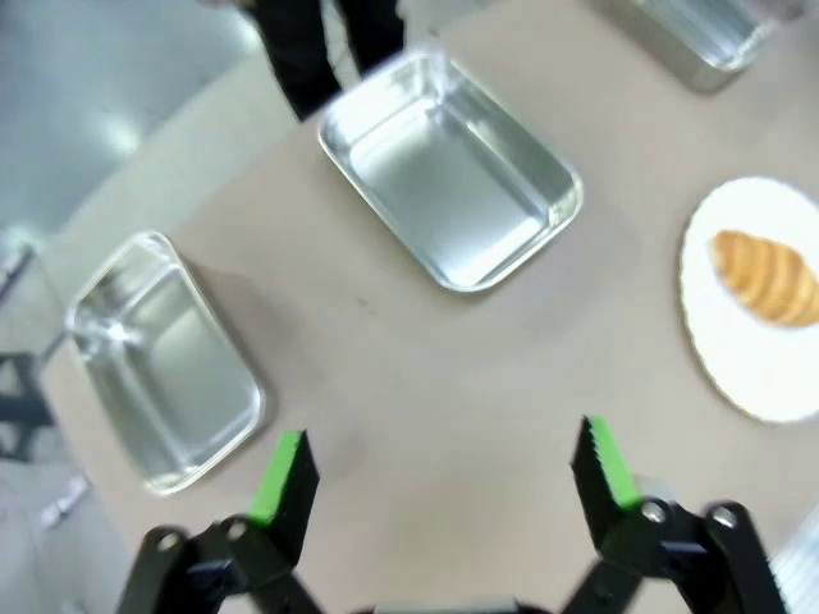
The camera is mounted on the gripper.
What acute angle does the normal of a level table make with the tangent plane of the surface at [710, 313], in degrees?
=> 84
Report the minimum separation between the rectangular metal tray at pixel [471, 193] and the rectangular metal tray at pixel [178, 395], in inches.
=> 5
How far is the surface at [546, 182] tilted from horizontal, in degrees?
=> 77
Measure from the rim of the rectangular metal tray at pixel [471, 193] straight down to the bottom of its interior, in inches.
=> 2
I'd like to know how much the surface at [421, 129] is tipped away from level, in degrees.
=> 3
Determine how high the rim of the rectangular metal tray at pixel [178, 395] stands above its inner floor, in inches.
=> 2
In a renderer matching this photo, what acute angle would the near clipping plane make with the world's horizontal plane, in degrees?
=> 12
